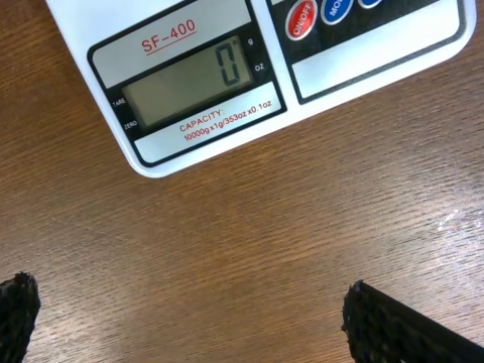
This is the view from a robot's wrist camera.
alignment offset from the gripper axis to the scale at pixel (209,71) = 6 mm to the right / 54 mm up
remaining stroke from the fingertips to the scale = 70 mm
